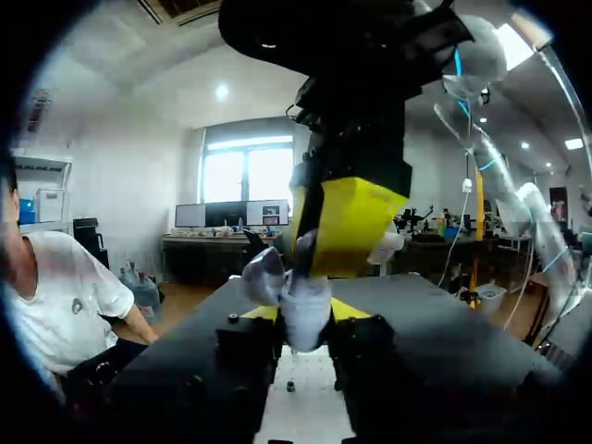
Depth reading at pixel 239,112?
The estimated depth of pixel 239,112 from the camera is 2.48 metres.
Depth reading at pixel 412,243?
The estimated depth of pixel 412,243 from the camera is 1.47 metres.
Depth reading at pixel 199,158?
The estimated depth of pixel 199,158 from the camera is 2.83 metres.
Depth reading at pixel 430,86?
The estimated depth of pixel 430,86 from the camera is 1.78 metres.
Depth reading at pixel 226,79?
The estimated depth of pixel 226,79 from the camera is 1.69 metres.
